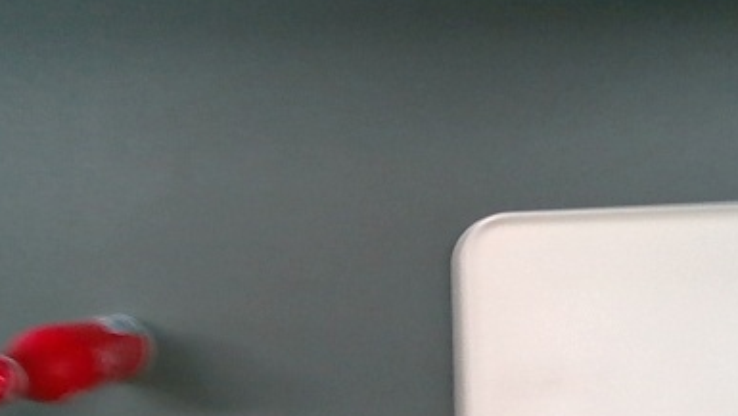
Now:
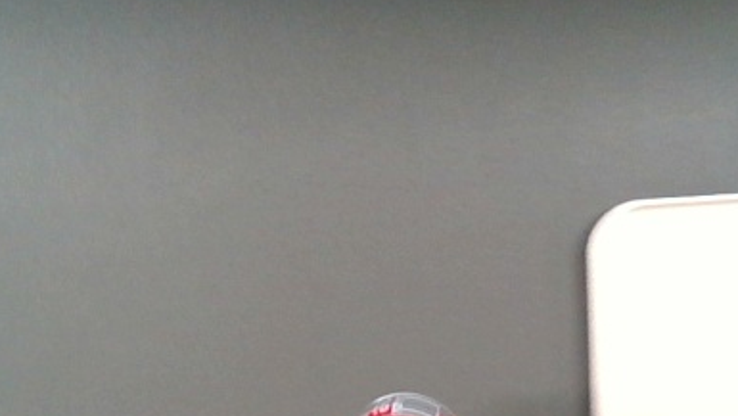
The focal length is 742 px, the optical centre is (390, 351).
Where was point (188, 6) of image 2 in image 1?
[138, 45]
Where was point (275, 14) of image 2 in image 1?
[208, 51]
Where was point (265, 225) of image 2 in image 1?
[197, 225]
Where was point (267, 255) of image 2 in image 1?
[198, 251]
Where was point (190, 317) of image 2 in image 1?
[135, 301]
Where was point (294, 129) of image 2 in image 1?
[222, 146]
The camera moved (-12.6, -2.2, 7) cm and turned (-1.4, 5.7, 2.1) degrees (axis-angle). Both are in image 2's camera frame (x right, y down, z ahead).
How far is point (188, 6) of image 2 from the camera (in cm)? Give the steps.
In image 1: (138, 45)
Lens distortion: small
With the camera's turn undone = (138, 45) rotated by (1.4, -5.7, -2.1) degrees = (37, 22)
Parallax in x = 37 - 188 = -151 px
Pixels from centre = 37 - 390 = -353 px
Depth = (focal length · move right - pixels from centre · move ahead) / parallax = (742 · (-12.6) - (-353) · 7) / (-151) = (-9349.2 - (-2471)) / (-151) = -6878.2 / (-151) = 45.6 cm
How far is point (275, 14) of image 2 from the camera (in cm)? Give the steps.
In image 1: (208, 51)
Lens distortion: small
With the camera's turn undone = (208, 51) rotated by (1.4, -5.7, -2.1) degrees = (113, 28)
Parallax in x = 113 - 275 = -162 px
Pixels from centre = 113 - 390 = -277 px
Depth = (focal length · move right - pixels from centre · move ahead) / parallax = (742 · (-12.6) - (-277) · 7) / (-162) = (-9349.2 - (-1939)) / (-162) = -7410.2 / (-162) = 45.7 cm
